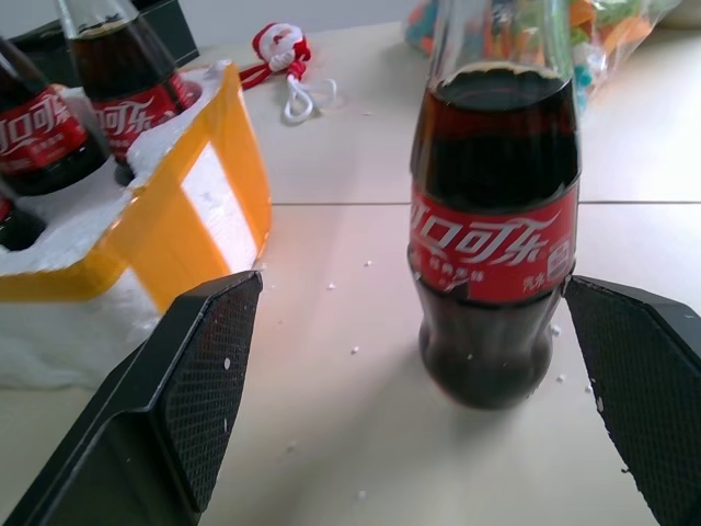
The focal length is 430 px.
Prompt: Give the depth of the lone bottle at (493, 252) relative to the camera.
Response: Roughly 125 millimeters

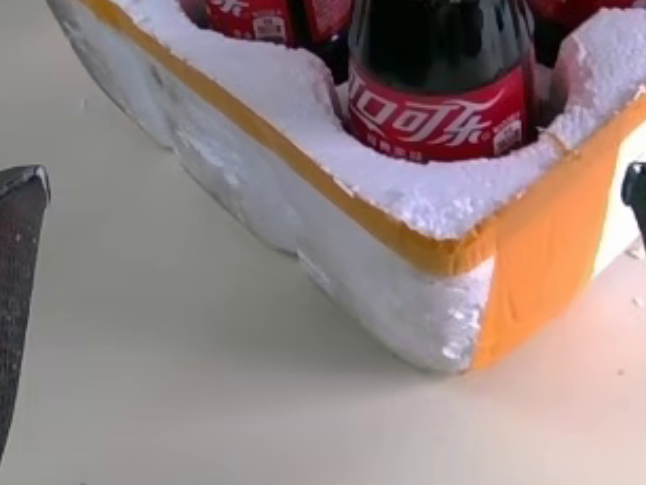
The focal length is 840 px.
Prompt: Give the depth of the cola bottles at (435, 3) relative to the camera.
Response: Roughly 193 millimeters

